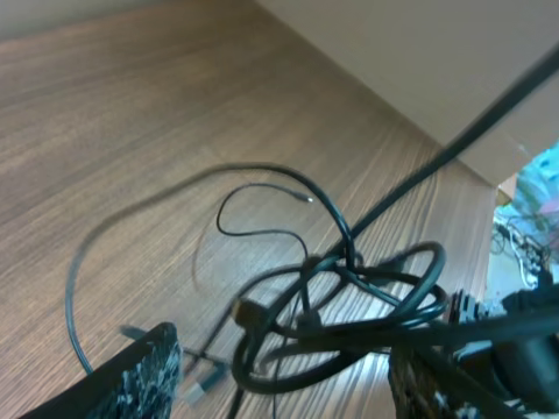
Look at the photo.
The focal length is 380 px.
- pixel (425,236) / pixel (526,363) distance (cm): 28.9
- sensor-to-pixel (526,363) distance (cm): 38.0
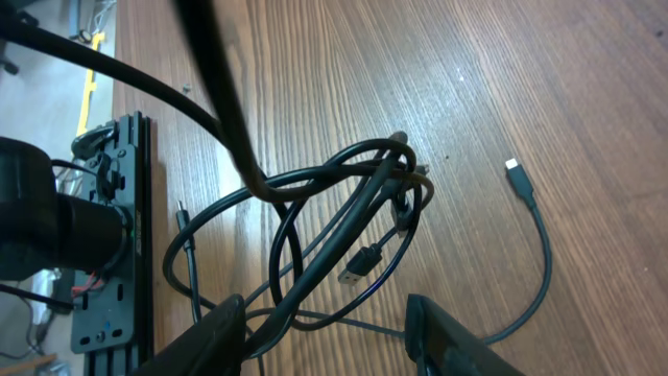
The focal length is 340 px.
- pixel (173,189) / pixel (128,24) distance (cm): 28.3
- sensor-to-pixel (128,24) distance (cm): 47.3
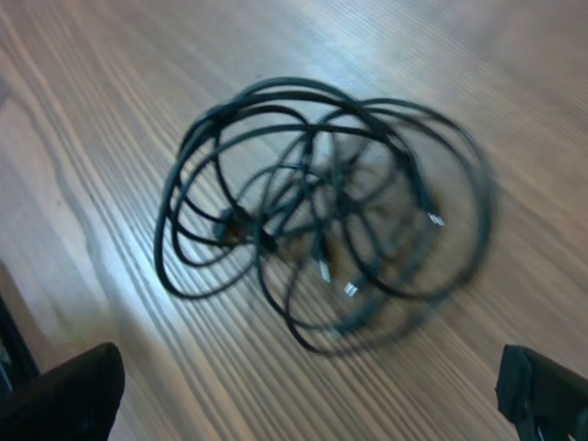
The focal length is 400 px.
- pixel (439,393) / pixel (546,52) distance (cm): 20.8
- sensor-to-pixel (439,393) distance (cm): 22.0
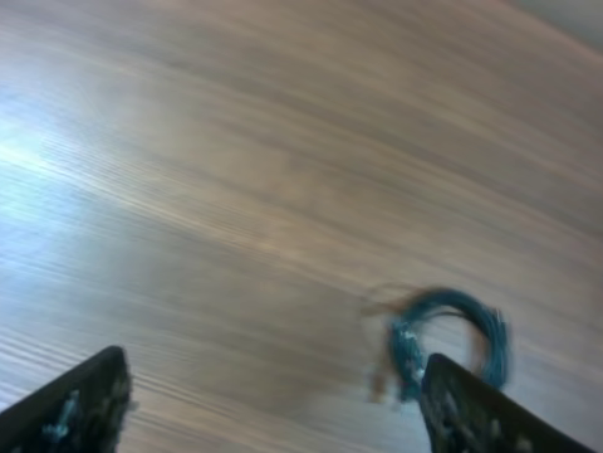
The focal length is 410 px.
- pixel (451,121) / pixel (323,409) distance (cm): 31.9
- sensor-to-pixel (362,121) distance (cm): 41.3
